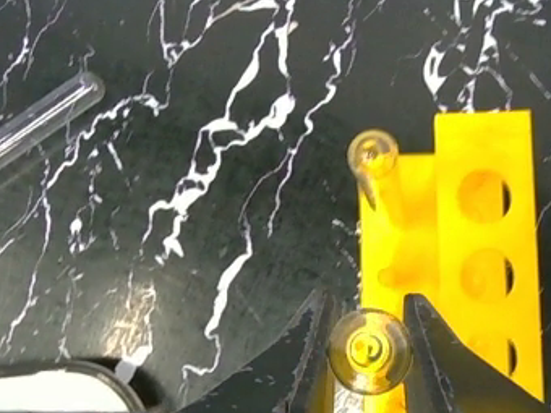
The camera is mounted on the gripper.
- Give the 3D distance separating the yellow rack located at 483,209 and the spot at pixel 443,224. In inches, please.
- 0.7 in
- What's the camera depth reading for the yellow rack located at 483,209, in inches?
- 9.6 in
- How far back from the lens is the spot at pixel 31,73, in inches?
- 15.6 in
- Between the spot at pixel 98,235 and the spot at pixel 443,224, which is further from where the shot was taken?
- The spot at pixel 98,235
- how far away is the spot at pixel 148,255 from the camera in this shot
In inches, please.
- 14.4 in
- Estimate depth: the spot at pixel 407,25. In inches, please.
- 14.0 in
- what is distance of the spot at pixel 104,327 to the camera
In inches, please.
- 14.3 in
- The spot at pixel 208,337 is less than 30 in from camera, true?
- Yep
